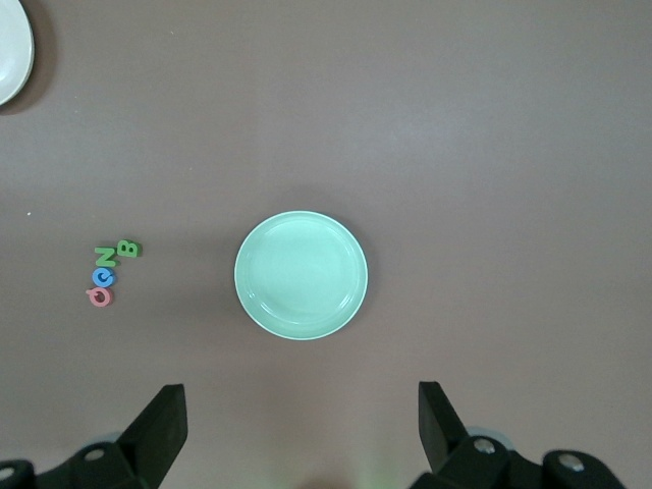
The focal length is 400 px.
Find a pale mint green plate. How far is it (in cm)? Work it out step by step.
Position in the image: (300, 264)
Endpoints: (234, 275), (367, 275)
Apparent size = 367 - 234 = 133 px
True size ≈ 19.8 cm
Depth = focal length * true size / apparent size = 400 * 19.8 / 133 = 59.5 cm
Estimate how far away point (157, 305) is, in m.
0.627
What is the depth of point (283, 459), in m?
0.667
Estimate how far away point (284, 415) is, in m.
0.653
